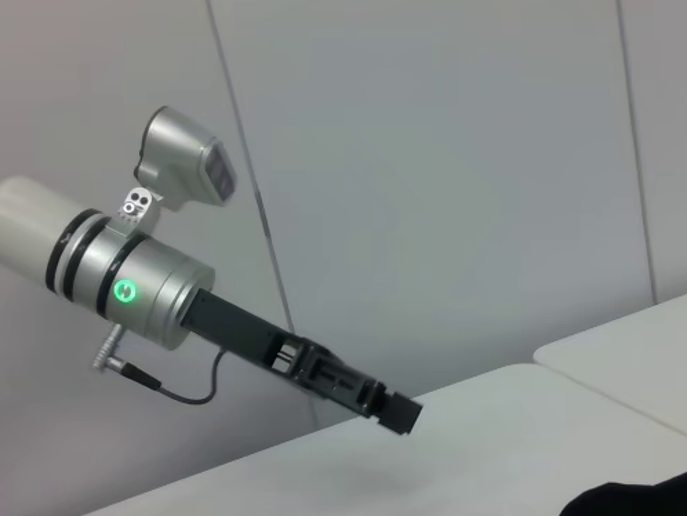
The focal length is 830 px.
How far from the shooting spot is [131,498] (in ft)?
2.428

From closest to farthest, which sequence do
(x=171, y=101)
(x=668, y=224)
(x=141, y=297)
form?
(x=141, y=297) < (x=171, y=101) < (x=668, y=224)

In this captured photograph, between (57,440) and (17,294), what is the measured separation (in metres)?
0.146

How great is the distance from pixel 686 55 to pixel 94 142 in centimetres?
59.0

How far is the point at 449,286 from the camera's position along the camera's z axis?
86.4cm

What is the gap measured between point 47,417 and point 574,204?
0.563m

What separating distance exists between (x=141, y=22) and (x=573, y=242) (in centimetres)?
48.1

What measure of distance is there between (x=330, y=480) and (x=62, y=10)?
45.2 centimetres

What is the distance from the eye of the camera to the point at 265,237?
0.807 meters

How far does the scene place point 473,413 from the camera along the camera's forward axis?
2.429 feet

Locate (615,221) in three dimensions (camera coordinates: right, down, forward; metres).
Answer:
(0.290, -0.039, 0.891)

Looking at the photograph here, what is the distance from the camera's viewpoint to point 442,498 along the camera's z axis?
61.5cm

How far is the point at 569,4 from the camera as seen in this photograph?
82.1 cm

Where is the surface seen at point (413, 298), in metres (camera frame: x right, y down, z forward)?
(0.072, 0.042, 0.857)

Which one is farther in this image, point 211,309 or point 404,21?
point 404,21

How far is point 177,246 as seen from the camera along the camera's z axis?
78.9 centimetres

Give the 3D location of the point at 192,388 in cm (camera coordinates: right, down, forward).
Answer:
(-14.9, 12.9, 82.3)

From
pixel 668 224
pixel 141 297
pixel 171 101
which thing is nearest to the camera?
pixel 141 297

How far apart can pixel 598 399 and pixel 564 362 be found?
0.092 metres

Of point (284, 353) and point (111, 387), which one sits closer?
point (284, 353)

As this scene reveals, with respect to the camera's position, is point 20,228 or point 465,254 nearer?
point 20,228

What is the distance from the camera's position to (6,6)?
706 millimetres

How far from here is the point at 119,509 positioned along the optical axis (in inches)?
28.50
